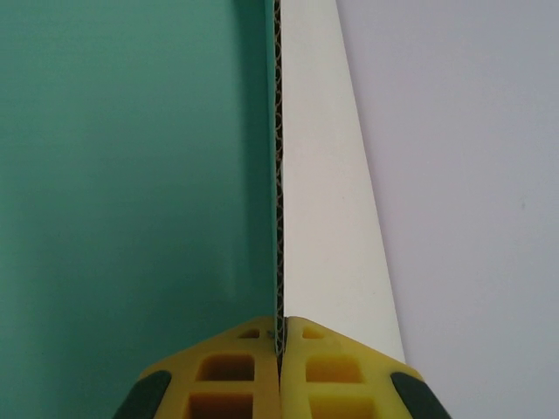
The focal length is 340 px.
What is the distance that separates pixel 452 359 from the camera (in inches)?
19.48

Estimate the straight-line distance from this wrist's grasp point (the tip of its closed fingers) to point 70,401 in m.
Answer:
0.092

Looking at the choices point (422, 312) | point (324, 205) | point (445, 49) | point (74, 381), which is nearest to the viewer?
point (74, 381)

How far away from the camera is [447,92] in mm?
417

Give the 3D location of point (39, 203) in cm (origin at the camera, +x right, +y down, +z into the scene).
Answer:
(-8.8, -0.2, 12.3)

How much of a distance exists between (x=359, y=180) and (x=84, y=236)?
366mm

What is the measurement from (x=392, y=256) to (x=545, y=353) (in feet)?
0.717

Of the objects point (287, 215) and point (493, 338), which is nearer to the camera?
point (287, 215)

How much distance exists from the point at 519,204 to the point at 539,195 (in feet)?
0.073

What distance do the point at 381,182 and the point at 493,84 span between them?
0.177m

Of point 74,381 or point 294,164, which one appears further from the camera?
point 294,164

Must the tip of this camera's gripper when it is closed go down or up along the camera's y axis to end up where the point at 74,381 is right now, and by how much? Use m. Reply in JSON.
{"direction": "down", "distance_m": 0.029}

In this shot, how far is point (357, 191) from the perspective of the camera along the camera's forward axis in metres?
0.436

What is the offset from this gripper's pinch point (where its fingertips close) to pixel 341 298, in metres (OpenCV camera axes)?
(0.061, 0.058, 0.263)

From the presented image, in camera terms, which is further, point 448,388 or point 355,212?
point 448,388

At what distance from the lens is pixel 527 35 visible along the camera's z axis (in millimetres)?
361

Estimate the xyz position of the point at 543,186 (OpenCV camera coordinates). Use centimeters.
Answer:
(29.8, -2.6, 38.4)

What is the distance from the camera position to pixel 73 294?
4.95 inches

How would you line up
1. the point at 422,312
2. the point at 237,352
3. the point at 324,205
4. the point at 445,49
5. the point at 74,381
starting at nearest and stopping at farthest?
1. the point at 237,352
2. the point at 74,381
3. the point at 324,205
4. the point at 445,49
5. the point at 422,312

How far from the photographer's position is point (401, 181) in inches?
18.66

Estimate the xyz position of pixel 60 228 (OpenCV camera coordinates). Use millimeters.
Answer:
(-81, 7, 125)

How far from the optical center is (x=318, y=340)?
0.077m

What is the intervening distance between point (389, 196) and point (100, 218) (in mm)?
424

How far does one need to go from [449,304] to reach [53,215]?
49.6cm

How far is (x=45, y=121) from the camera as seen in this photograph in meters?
0.123

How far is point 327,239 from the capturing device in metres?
0.348

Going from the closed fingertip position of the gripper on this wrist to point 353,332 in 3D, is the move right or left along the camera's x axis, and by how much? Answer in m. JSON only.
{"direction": "right", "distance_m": 0.078}
